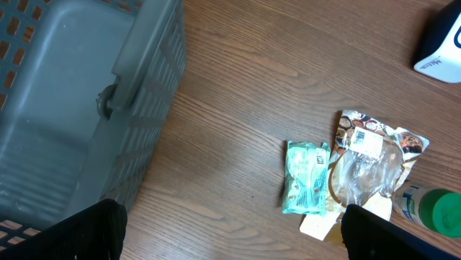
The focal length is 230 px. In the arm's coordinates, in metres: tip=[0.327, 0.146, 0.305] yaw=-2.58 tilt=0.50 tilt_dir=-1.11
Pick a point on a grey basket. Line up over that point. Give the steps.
Grey basket: pixel (94, 51)
Where the gripper would land: (220, 157)
Error right in the image ~ -0.210 m
Error up in the image ~ 0.173 m
Image right, in the arm's axes = (cos(yaw), sin(yaw)) = (cos(-2.58), sin(-2.58)) = (-0.846, -0.533)
Image up, in the arm's axes = (-sin(yaw), cos(yaw)) = (0.533, -0.846)
Move = error right * image right + error up * image up = -0.210 * (-0.846, -0.533) + 0.173 * (0.533, -0.846) = (0.270, -0.034) m
Target = tip + move = (0.327, 0.146) + (0.270, -0.034) = (0.597, 0.112) m
Distance to move = sqrt(0.270**2 + (-0.034)**2) = 0.272 m
Lined up before the move (within 0.02 m)? 0.272 >= 0.02, so no
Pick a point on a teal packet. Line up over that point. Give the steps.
Teal packet: pixel (307, 156)
Where the gripper would land: (220, 157)
Error right in the image ~ 0.145 m
Error up in the image ~ 0.006 m
Image right, in the arm's axes = (cos(yaw), sin(yaw)) = (cos(-2.58), sin(-2.58)) = (-0.846, -0.533)
Image up, in the arm's axes = (-sin(yaw), cos(yaw)) = (0.533, -0.846)
Move = error right * image right + error up * image up = 0.145 * (-0.846, -0.533) + 0.006 * (0.533, -0.846) = (-0.119, -0.082) m
Target = tip + move = (0.327, 0.146) + (-0.119, -0.082) = (0.208, 0.064) m
Distance to move = sqrt((-0.119)**2 + (-0.082)**2) = 0.145 m
Lined up before the move (within 0.02 m)? 0.145 >= 0.02, so no
